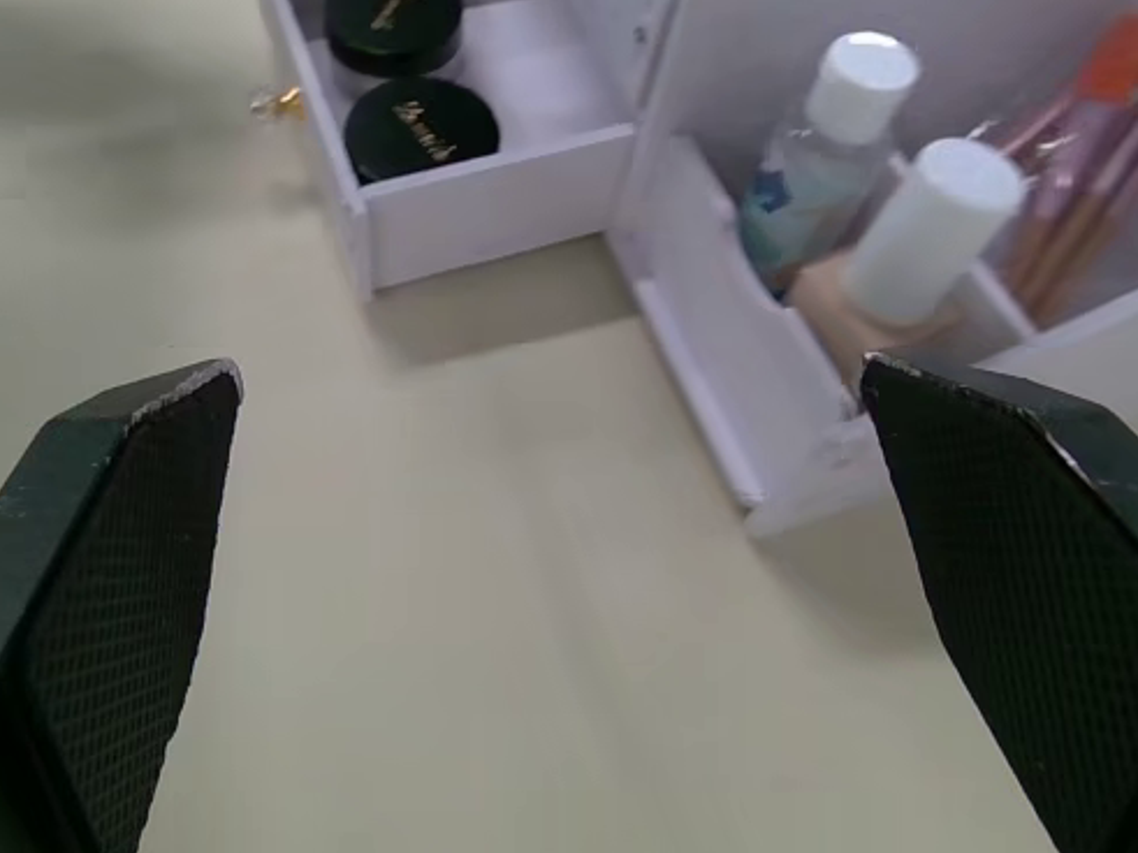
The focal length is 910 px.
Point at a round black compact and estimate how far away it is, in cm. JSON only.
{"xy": [390, 10], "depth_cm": 33.8}
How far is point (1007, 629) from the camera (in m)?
0.077
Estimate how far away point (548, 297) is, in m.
0.327
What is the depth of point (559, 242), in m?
0.342
